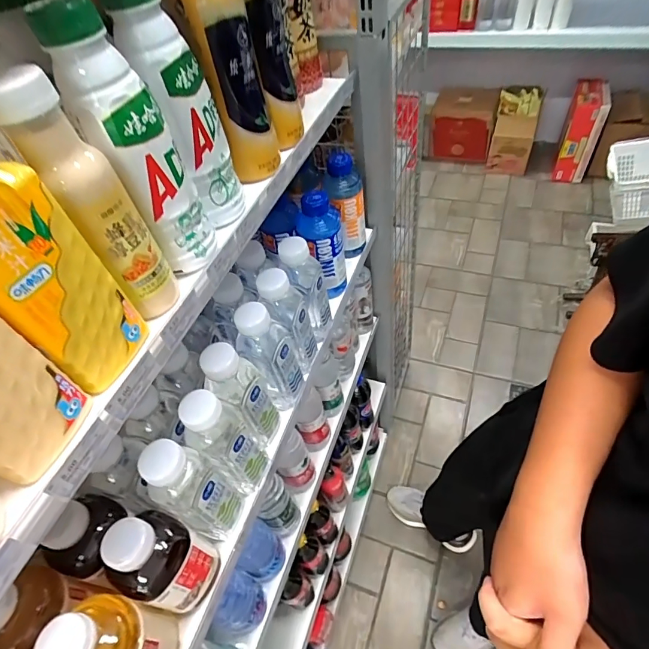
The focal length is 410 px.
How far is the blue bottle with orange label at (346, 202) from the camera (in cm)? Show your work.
Endpoints: (332, 149), (363, 248)
Real size ≈ 17.9 cm
Size in the image = √((363 - 332)² + (248 - 149)²) = 104 px
Distance from the camera = focal length × real size / size in the image = 410 × 17.9 / 104 = 70.6 cm
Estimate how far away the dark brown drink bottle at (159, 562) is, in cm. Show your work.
Endpoints: (109, 528), (204, 598)
Real size ≈ 11.5 cm
Size in the image = √((204 - 109)² + (598 - 528)²) = 118 px
Distance from the camera = focal length × real size / size in the image = 410 × 11.5 / 118 = 40.0 cm
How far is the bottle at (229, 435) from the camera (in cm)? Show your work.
Endpoints: (180, 401), (264, 472)
Real size ≈ 12.4 cm
Size in the image = √((264 - 180)² + (472 - 401)²) = 110 px
Distance from the camera = focal length × real size / size in the image = 410 × 12.4 / 110 = 46.2 cm
